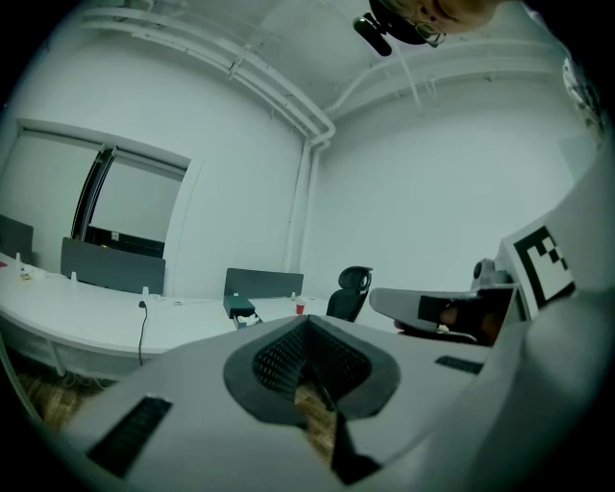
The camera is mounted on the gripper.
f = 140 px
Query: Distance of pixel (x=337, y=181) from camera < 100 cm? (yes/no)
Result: No.
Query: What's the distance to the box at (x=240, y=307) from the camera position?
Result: Depth: 76.7 cm.
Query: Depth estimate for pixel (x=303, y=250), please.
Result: 164.7 cm, roughly.
